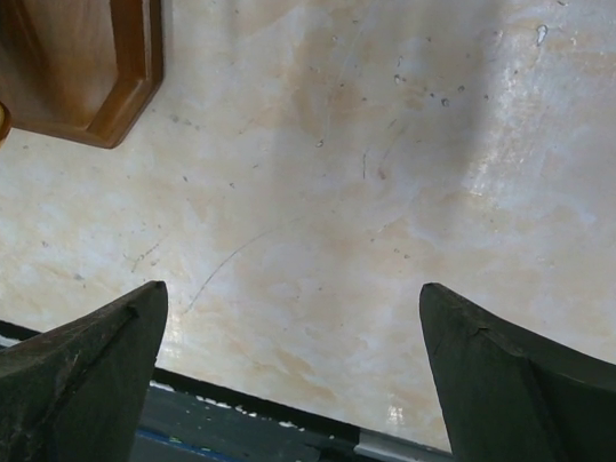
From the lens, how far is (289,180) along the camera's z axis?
21.0cm

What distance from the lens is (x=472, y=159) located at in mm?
186

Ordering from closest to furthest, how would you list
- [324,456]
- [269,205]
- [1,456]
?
1. [1,456]
2. [269,205]
3. [324,456]

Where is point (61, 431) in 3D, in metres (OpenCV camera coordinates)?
(-0.046, 0.037, 0.083)

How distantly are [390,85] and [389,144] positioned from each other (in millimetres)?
25

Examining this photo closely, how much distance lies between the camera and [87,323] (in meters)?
0.104

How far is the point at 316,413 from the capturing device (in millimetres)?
297

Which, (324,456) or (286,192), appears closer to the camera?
(286,192)

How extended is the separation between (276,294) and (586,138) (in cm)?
16.4

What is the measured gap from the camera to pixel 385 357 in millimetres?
255

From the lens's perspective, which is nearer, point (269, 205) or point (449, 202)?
point (449, 202)

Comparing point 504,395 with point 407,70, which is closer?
point 504,395

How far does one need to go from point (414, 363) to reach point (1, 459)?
218 mm

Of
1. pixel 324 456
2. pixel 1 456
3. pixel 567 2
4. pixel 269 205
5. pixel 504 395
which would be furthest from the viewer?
pixel 324 456

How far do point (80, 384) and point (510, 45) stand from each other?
6.72 inches

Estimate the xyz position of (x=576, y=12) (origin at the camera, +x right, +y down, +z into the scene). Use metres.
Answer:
(0.092, -0.075, 0.151)

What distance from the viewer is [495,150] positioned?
18.2 cm

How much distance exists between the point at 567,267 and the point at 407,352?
0.309 feet

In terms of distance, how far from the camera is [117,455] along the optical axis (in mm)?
109

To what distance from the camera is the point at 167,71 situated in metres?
0.196

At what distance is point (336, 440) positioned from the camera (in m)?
0.306

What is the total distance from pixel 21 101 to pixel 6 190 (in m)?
0.078

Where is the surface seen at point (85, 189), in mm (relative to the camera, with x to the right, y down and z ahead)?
(-122, -23, 242)
